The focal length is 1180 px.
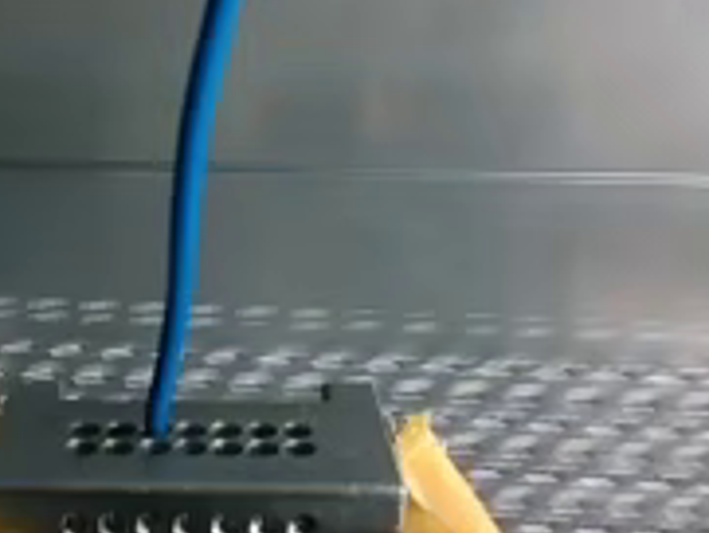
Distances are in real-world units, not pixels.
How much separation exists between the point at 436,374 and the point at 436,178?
0.07 meters

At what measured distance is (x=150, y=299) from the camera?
1.425 ft

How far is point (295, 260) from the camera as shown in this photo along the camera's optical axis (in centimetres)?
43.2

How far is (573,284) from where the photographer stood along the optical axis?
1.425 ft

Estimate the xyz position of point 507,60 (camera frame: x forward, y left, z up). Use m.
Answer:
(0.418, -0.051, 0.070)

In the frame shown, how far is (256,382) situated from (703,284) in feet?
0.53

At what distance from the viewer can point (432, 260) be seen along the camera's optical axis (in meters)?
0.43

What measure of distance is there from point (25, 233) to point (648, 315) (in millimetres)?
226

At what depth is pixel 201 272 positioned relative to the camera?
0.43 m

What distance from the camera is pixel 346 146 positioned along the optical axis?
0.42 meters

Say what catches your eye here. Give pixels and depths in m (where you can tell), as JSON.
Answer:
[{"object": "blue cable", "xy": [201, 143]}, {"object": "table", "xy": [558, 5], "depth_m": 0.414}, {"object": "connector", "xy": [193, 456]}]

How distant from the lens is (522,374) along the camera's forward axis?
0.44m

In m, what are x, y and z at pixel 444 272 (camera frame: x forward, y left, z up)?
(0.433, -0.032, -0.002)

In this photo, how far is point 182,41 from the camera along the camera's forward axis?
41.5cm

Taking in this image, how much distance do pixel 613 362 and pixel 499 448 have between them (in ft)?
0.17

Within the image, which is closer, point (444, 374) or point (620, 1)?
point (620, 1)
